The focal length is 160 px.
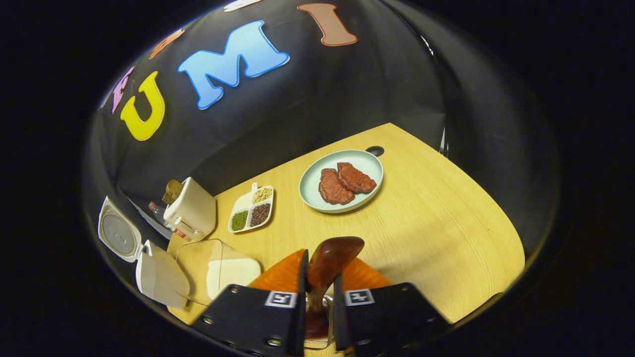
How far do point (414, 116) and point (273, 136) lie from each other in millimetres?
555

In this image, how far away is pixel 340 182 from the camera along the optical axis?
0.35m

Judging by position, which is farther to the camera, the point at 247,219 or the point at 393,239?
the point at 247,219

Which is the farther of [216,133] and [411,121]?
[411,121]

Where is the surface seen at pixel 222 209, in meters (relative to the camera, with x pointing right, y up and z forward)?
(-0.344, -0.116, 0.493)

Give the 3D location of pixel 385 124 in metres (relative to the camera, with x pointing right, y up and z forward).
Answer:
(0.239, 0.230, 0.497)

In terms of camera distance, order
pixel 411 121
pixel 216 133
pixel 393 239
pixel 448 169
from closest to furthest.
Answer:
pixel 393 239, pixel 448 169, pixel 216 133, pixel 411 121

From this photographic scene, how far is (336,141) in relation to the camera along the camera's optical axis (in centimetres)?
55.3

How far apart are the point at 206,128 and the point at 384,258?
0.64m

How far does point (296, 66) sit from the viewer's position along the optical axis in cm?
36.3

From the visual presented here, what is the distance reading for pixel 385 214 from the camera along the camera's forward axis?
0.861 ft

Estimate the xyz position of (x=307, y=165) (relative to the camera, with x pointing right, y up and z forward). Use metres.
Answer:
(-0.032, 0.055, 0.482)

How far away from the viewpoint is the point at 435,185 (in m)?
0.25

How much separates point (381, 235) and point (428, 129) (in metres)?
0.59

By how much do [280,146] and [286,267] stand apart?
0.49 metres

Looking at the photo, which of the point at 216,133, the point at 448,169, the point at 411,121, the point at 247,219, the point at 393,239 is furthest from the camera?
the point at 411,121

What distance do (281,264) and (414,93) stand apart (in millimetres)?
696

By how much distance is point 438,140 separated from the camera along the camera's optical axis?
1.836 feet

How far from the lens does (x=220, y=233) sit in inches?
15.80

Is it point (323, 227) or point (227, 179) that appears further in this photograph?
point (227, 179)

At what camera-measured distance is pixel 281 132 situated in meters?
0.50

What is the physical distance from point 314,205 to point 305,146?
0.29 meters

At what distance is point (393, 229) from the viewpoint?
0.23 m
